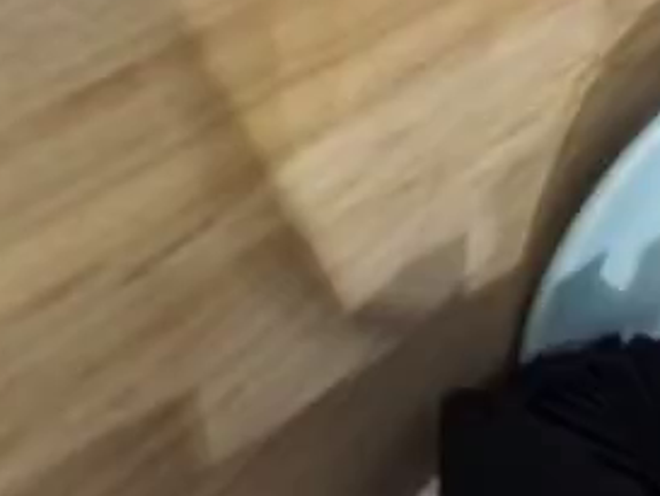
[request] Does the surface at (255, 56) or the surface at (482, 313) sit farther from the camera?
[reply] The surface at (482, 313).
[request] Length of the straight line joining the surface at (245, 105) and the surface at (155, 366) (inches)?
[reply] My estimate is 1.3 inches.
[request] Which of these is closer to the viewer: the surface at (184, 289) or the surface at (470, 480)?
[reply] The surface at (184, 289), I think.
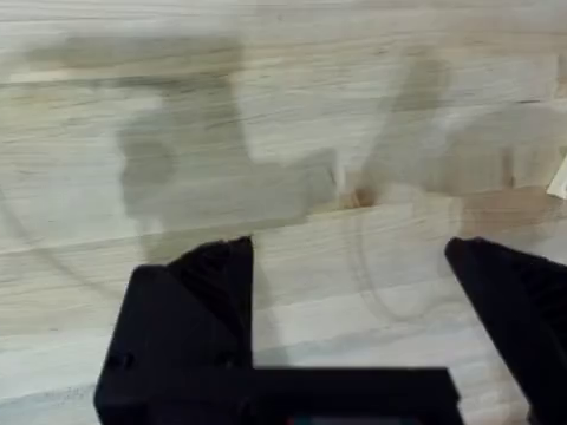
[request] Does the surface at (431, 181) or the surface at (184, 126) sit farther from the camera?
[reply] The surface at (431, 181).
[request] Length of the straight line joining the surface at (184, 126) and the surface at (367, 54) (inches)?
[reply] My estimate is 7.2 inches.
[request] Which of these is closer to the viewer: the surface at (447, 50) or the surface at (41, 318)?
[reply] The surface at (41, 318), I think.
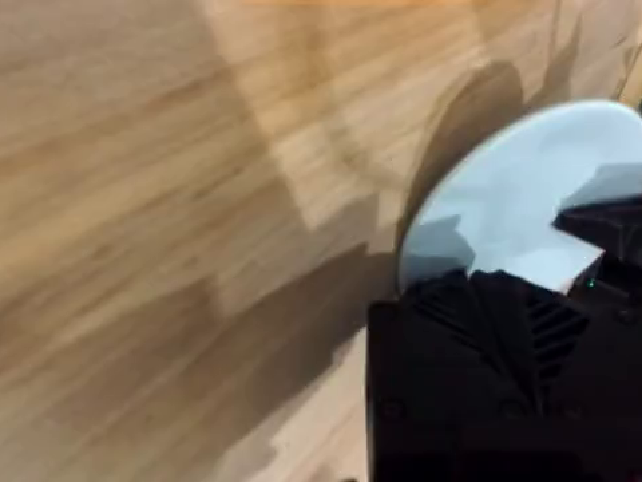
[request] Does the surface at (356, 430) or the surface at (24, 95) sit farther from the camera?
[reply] The surface at (356, 430).
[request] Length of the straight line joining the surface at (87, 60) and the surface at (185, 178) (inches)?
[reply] My estimate is 1.1 inches.
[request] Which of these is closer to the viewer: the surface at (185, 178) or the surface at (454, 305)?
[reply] The surface at (185, 178), I think.
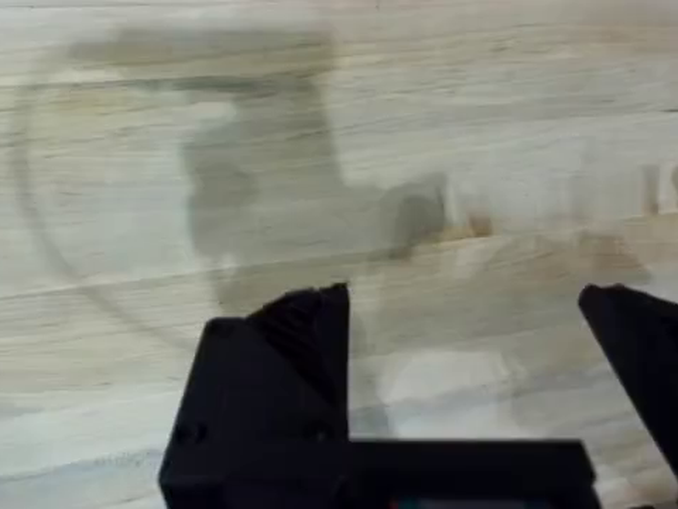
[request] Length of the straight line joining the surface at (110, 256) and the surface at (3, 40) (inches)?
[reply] My estimate is 5.9 inches.
